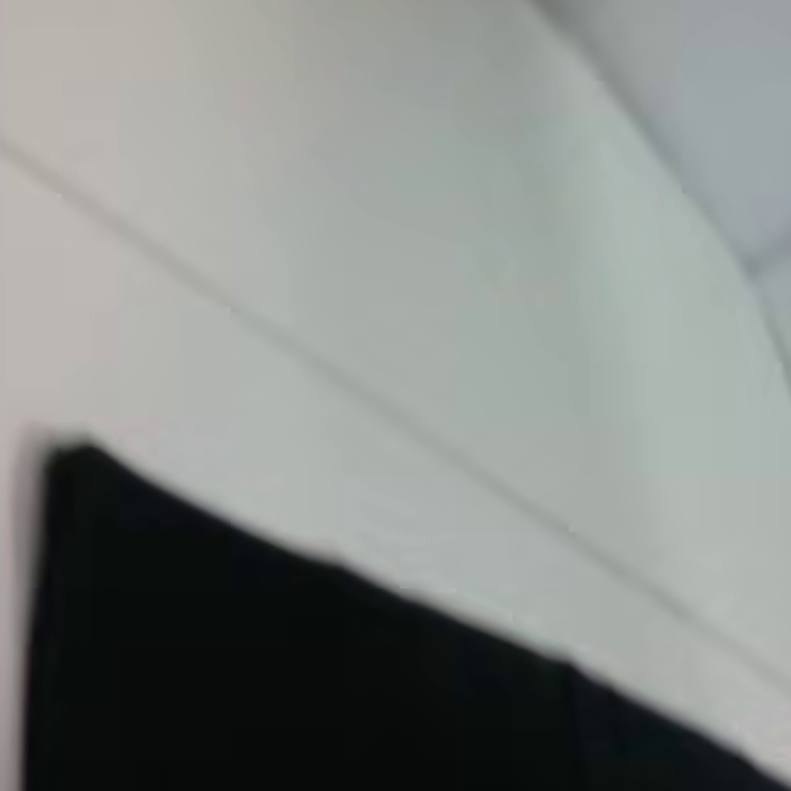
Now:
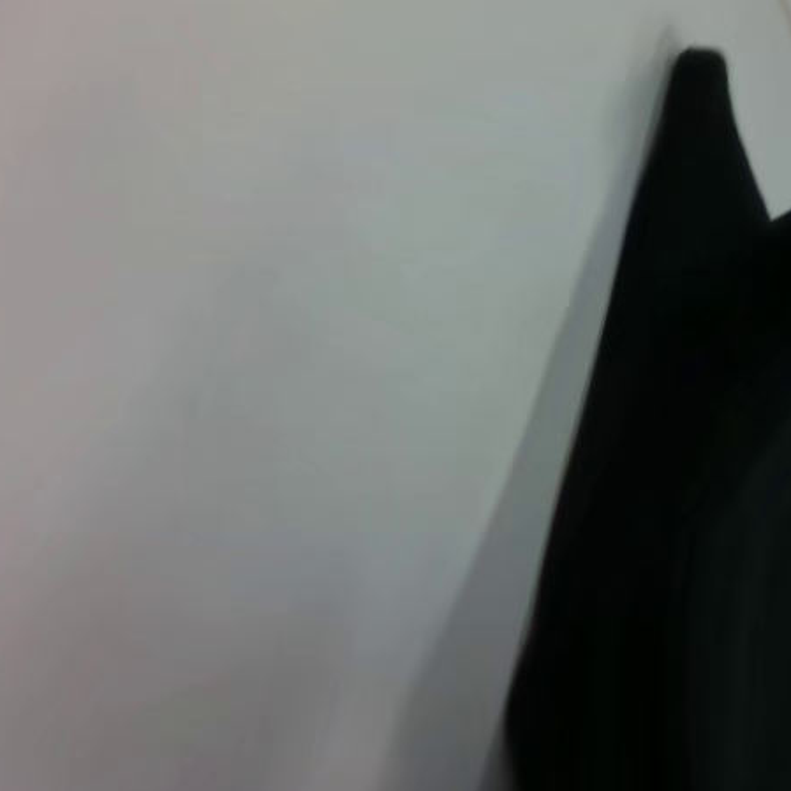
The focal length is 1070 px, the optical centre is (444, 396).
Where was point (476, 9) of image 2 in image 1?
out of view
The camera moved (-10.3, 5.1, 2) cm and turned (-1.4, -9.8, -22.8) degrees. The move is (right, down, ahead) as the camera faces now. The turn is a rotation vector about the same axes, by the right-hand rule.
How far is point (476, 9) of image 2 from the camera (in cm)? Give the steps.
Same point in image 1: out of view, so can't triangulate
Depth ≈ 20.6 cm
